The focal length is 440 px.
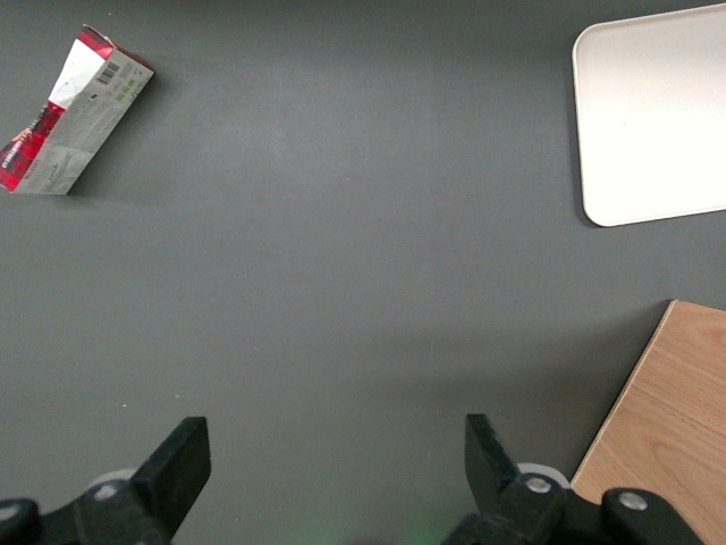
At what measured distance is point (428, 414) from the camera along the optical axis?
0.658 m

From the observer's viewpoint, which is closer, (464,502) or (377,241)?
(377,241)

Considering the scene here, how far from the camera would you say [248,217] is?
2.021ft

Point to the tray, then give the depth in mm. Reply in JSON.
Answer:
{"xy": [652, 112], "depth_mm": 592}

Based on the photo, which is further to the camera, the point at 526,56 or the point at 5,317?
the point at 5,317

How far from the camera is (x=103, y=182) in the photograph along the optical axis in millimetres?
610

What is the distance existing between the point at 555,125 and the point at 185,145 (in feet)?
1.663

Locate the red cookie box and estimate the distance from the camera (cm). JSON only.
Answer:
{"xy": [70, 112], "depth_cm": 51.1}

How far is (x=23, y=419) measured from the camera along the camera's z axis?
2.167 feet

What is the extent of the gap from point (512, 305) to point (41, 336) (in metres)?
0.689

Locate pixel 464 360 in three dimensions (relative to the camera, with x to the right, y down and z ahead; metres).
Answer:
(0.144, 0.120, 0.645)

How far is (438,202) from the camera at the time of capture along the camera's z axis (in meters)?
0.613

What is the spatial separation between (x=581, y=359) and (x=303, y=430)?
0.426 m

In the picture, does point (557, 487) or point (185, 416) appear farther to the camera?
point (185, 416)

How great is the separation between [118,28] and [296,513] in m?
0.739

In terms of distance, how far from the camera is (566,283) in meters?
0.628

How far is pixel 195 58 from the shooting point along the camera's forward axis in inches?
23.07

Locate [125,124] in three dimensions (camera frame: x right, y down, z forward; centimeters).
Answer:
(-33.0, -21.1, 59.9)

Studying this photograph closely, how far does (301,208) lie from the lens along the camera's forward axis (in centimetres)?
61.4
